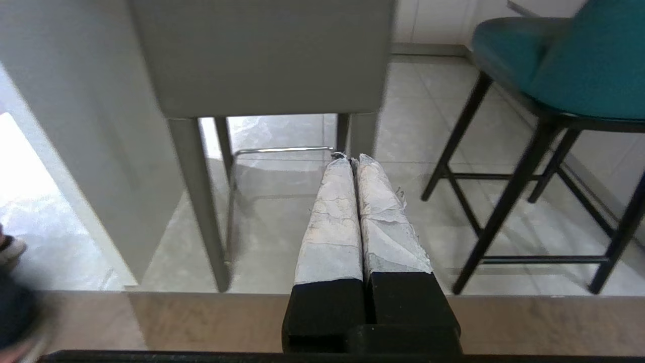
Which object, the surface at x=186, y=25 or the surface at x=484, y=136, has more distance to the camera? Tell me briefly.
The more distant is the surface at x=484, y=136.
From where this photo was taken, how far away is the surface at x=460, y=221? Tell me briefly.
It's about 43.9 inches away.
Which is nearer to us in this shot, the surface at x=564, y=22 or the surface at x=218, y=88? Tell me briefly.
The closer one is the surface at x=218, y=88.
